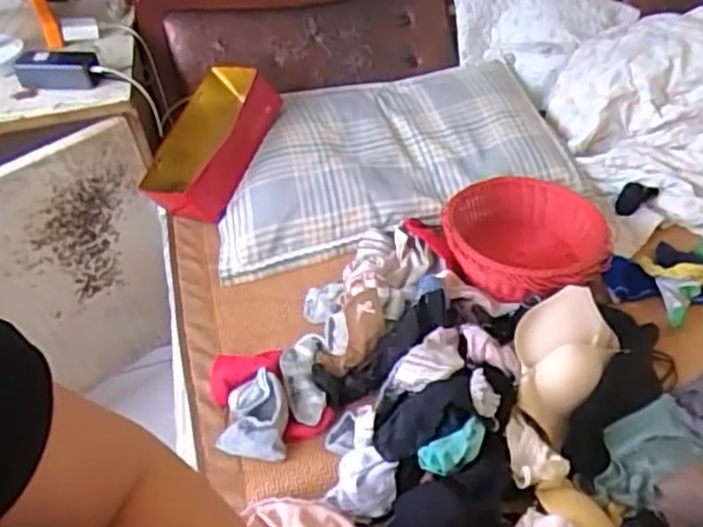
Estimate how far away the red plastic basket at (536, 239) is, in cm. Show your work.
Opposite edges: (444, 238), (612, 238)
Real size: about 29.0 cm
Size in pixels = 612 - 444 = 168 px
Focal length: about 690 px
Depth = focal length * real size / size in pixels = 690 * 29.0 / 168 = 119.1 cm
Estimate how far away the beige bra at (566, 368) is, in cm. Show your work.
Opposite edges: (591, 292), (521, 410)
Real size: about 19.6 cm
Size in pixels = sqrt((591 - 521)^2 + (410 - 292)^2) = 137 px
Depth = focal length * real size / size in pixels = 690 * 19.6 / 137 = 98.7 cm
